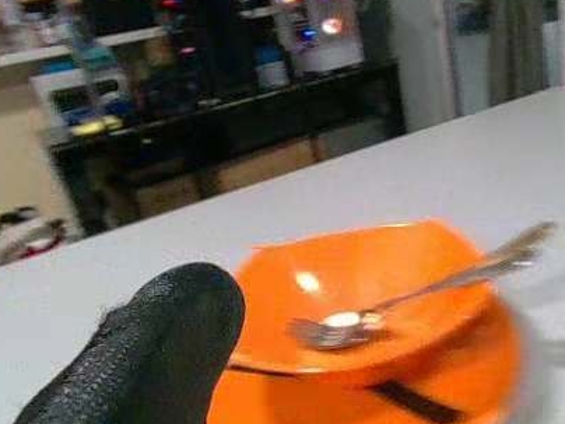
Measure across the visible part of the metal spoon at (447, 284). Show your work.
True span ~ 16.6 cm
Endpoints: (301, 342), (535, 250)
Apparent span = sqrt((535 - 301)**2 + (342 - 250)**2) = 251 px
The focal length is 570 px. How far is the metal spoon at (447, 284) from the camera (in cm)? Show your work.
Distance from the camera = focal length * true span / apparent span = 570 * 16.6 / 251 = 37.7 cm
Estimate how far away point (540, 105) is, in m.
0.977
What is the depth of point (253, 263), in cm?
42.7
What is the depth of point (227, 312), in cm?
9.7
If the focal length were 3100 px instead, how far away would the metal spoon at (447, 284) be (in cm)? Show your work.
Distance from the camera = focal length * true span / apparent span = 3100 * 16.6 / 251 = 205.0 cm
